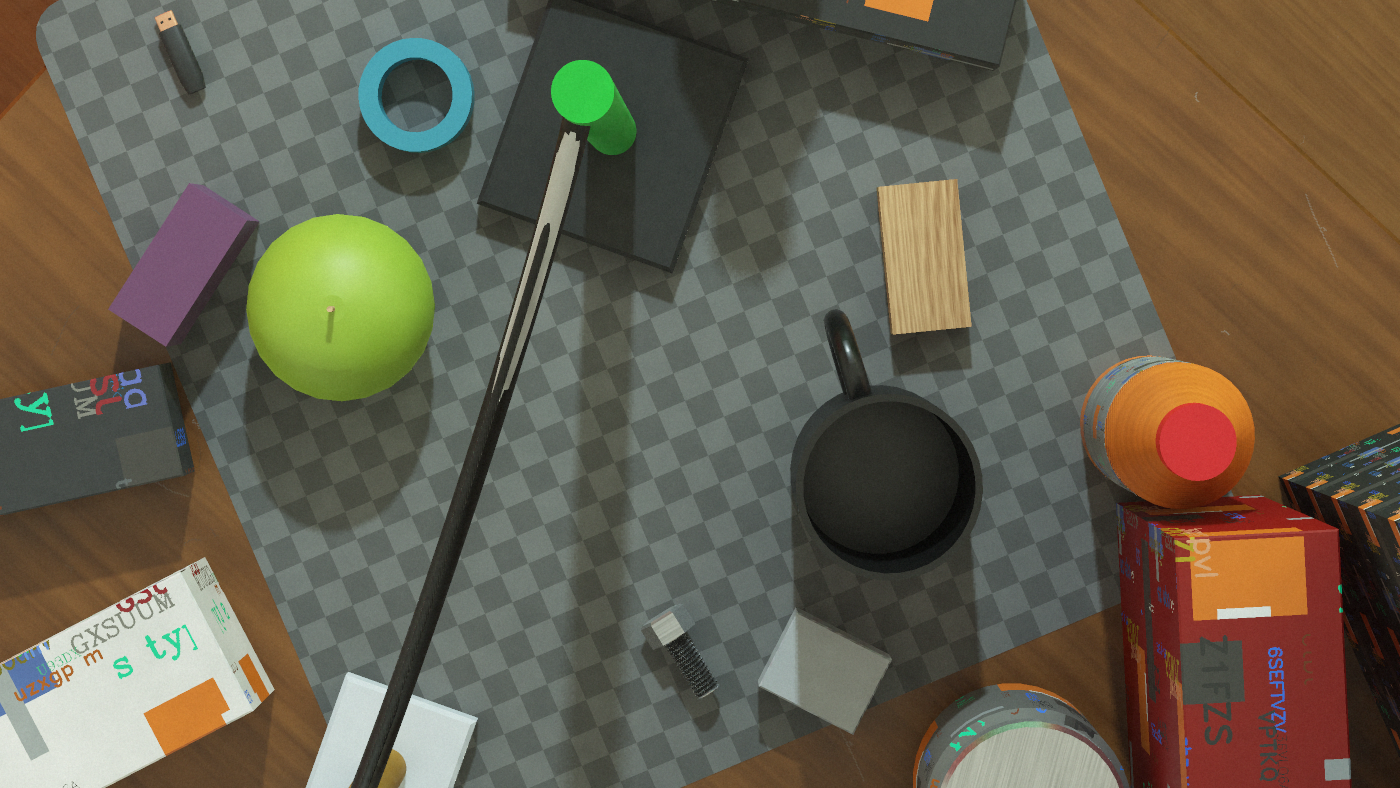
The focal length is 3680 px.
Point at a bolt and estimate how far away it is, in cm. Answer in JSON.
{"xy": [680, 647], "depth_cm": 158.5}
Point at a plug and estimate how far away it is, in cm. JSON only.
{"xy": [180, 53], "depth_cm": 158.2}
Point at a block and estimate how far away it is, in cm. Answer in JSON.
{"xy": [924, 256], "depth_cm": 157.5}
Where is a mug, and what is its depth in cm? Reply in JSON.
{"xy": [883, 473], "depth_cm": 159.2}
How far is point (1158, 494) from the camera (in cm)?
147.4
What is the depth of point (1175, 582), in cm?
140.0
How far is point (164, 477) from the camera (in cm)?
156.1
